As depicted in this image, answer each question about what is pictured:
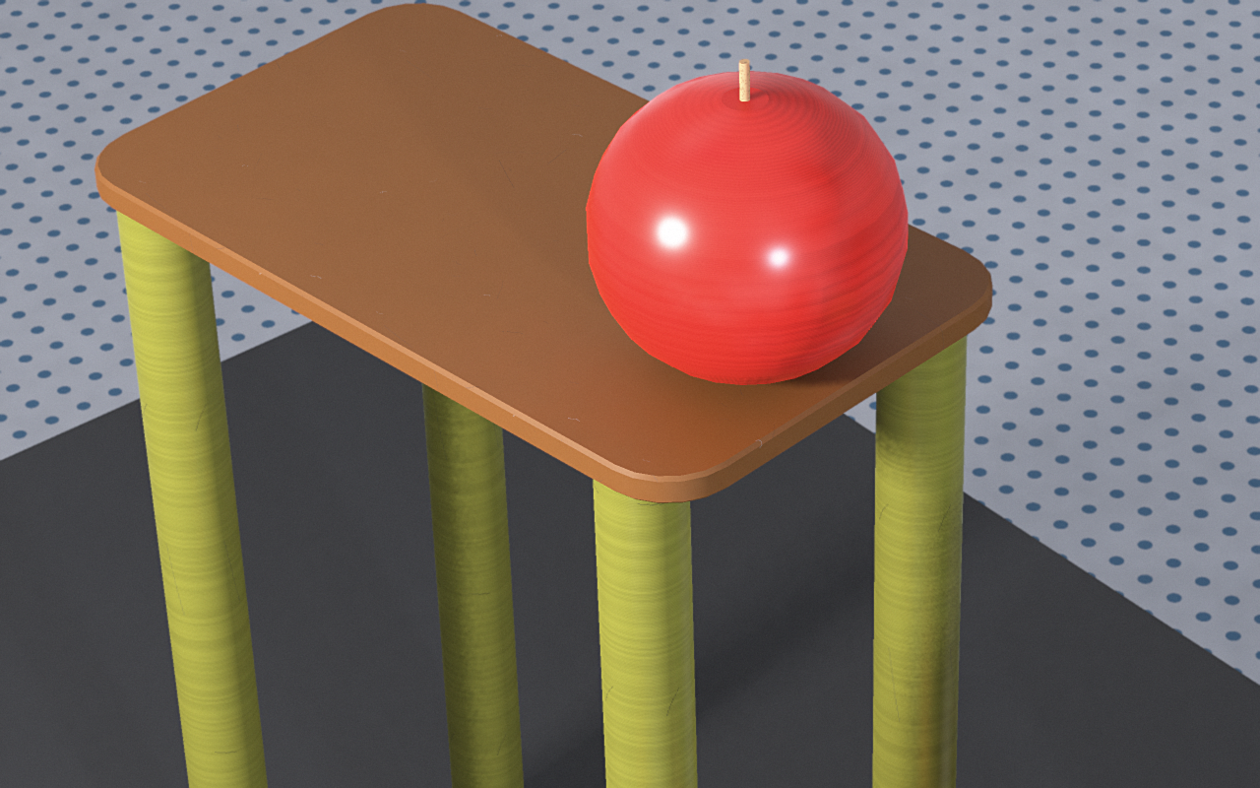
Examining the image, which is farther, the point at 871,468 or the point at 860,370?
the point at 871,468

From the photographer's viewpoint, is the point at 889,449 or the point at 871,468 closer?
the point at 889,449

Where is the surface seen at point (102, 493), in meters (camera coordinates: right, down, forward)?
(-0.197, 0.037, 1.413)

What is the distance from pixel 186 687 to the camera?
3.631ft

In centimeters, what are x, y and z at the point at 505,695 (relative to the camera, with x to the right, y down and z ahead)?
(-4.0, 9.6, 120.4)

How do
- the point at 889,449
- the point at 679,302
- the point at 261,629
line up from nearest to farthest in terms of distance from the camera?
1. the point at 679,302
2. the point at 889,449
3. the point at 261,629

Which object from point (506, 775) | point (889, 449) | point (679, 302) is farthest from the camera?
point (506, 775)

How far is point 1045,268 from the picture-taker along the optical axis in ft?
9.10

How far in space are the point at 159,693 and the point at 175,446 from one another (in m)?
0.28

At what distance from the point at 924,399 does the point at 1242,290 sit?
180.5cm

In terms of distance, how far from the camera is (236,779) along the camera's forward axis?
1.12 metres

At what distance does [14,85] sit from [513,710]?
6.293 ft

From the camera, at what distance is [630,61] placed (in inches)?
119.79

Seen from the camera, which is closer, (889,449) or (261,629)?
(889,449)

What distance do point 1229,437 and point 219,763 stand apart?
1569 millimetres

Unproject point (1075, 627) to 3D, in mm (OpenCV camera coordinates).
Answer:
(156, 82, 1330)

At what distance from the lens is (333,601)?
1355mm

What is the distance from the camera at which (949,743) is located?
3.444ft

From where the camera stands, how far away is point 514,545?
1379mm

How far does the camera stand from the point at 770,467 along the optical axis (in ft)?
4.64

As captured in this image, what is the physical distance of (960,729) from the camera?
1.29 metres

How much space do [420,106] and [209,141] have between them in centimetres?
5.9

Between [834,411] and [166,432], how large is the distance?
0.723ft
